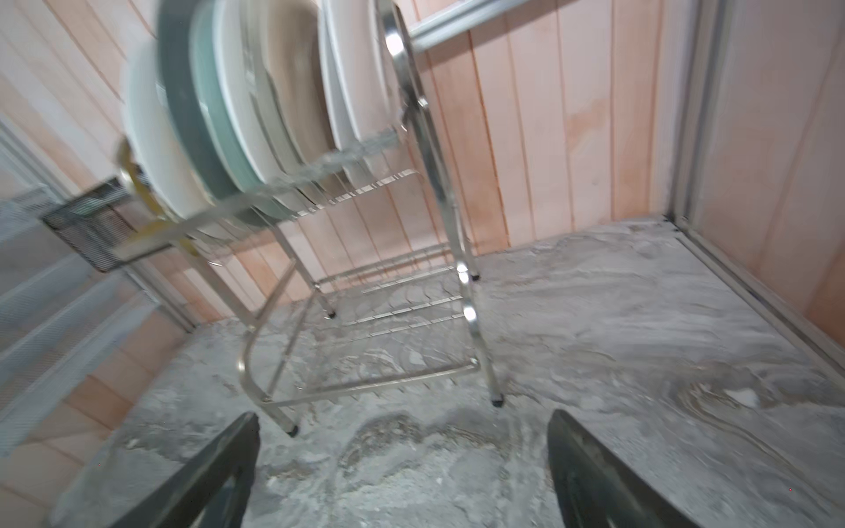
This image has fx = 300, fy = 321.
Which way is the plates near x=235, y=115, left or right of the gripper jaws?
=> left
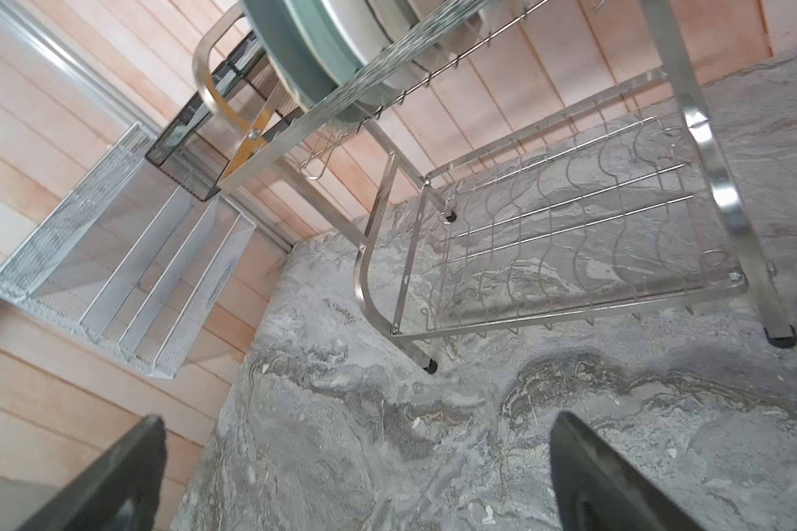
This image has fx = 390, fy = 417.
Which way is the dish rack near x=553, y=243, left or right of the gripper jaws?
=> right
